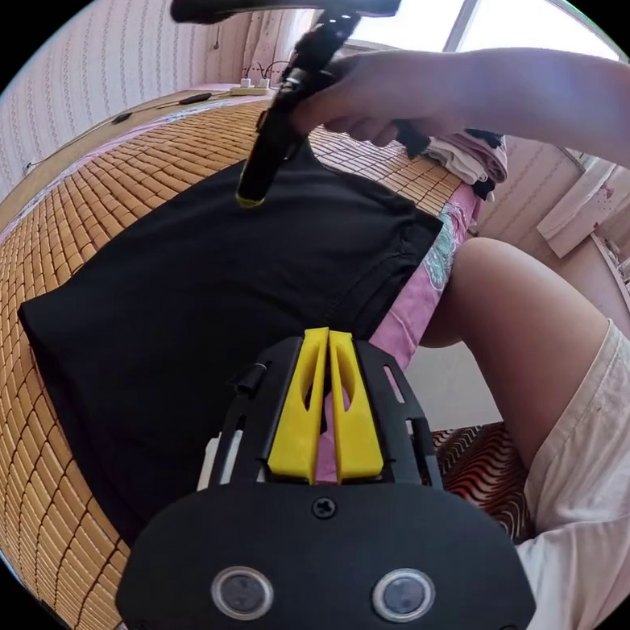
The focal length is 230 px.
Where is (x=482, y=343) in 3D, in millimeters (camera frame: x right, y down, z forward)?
(263, 42, 292)

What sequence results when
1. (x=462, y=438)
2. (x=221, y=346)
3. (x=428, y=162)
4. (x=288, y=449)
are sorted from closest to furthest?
(x=288, y=449), (x=221, y=346), (x=462, y=438), (x=428, y=162)

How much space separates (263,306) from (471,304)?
319mm

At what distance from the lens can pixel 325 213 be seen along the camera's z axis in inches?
11.76

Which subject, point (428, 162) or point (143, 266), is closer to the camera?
point (143, 266)

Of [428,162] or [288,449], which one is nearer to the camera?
[288,449]

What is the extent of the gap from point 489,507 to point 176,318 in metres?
0.433

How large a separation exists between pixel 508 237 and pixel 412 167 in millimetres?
1384

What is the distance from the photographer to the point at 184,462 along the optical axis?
0.140 metres

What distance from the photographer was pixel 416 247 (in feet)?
1.000

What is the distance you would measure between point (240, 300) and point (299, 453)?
0.179m

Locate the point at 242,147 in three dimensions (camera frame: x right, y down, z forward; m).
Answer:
(-0.172, -0.384, 0.426)

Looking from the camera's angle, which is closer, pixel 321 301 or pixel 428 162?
pixel 321 301

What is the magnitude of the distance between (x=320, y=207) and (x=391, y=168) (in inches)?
12.00

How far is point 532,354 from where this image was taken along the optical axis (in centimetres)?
20.3

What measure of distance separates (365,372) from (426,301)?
0.811 ft

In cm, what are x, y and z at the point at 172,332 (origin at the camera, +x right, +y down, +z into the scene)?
(-13.7, 1.5, 19.2)

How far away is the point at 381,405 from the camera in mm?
76

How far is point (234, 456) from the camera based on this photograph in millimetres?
61

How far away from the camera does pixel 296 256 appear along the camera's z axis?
253 millimetres

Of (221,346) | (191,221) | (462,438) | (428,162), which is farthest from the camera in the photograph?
(428,162)

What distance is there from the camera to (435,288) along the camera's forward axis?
31.3 cm

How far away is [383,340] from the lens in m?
0.238
